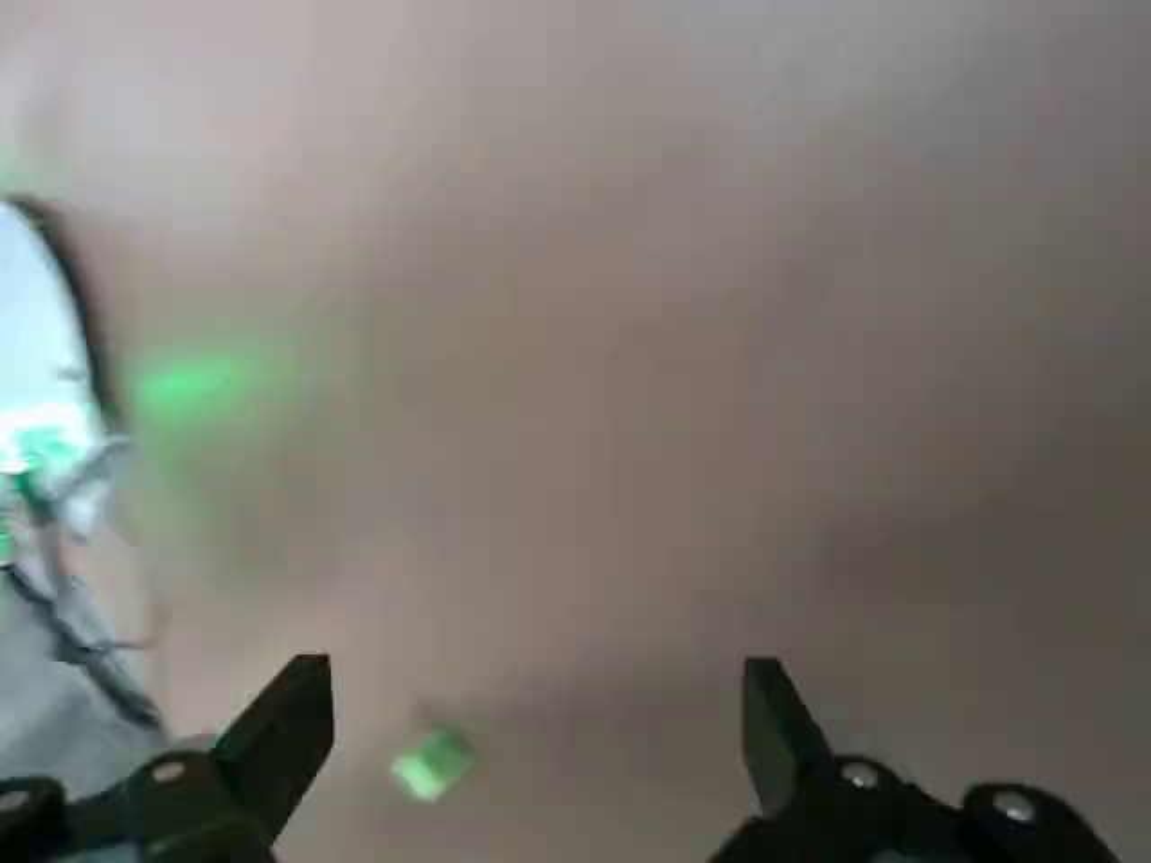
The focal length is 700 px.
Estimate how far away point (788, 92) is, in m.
0.163
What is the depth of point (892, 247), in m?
0.161
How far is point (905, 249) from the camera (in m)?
0.160
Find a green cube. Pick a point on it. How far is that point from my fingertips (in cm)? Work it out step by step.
Where the fingertips would meet: at (541, 667), depth ≈ 15.6 cm
Green cube: at (434, 765), depth ≈ 32.7 cm
Forward = object depth - fingertip depth = 32.7 - 15.6 = 17.1 cm
Right of the fingertips ≈ -6.0 cm
Down from the fingertips ≈ 10.2 cm
Total distance = √(forward² + right² + down²) = √(17.1² + (-6.0)² + 10.2²) = 20.8 cm
